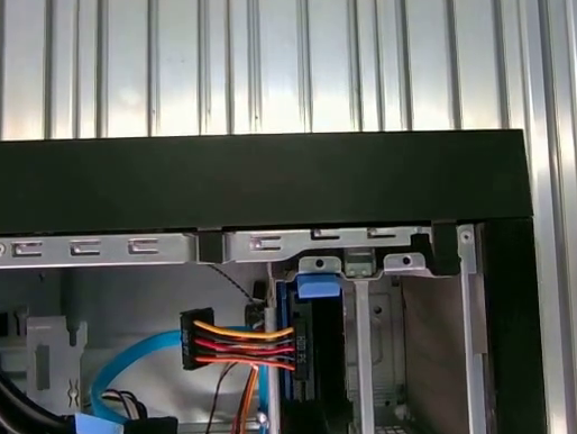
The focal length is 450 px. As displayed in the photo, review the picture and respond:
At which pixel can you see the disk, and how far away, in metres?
[319, 345], 0.183 metres

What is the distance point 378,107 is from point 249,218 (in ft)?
0.76

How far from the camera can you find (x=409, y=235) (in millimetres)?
176

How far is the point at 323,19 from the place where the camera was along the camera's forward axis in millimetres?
366

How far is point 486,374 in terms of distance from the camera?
6.72 inches

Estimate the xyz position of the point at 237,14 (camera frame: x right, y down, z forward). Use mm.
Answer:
(-41, -164, 362)

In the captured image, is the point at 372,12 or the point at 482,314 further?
the point at 372,12

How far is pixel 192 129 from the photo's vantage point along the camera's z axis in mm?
350

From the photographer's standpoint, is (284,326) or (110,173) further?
(284,326)

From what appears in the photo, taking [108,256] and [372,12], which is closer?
[108,256]

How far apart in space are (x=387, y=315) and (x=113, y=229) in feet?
0.77

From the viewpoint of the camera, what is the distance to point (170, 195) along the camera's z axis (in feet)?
0.55

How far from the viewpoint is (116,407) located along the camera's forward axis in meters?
0.29

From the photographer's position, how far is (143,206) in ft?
0.54

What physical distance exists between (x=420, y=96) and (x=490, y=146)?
204 mm

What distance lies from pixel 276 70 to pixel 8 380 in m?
0.28

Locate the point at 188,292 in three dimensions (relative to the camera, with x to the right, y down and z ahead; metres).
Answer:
(-0.076, 0.057, 0.332)

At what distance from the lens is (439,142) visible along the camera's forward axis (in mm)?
175
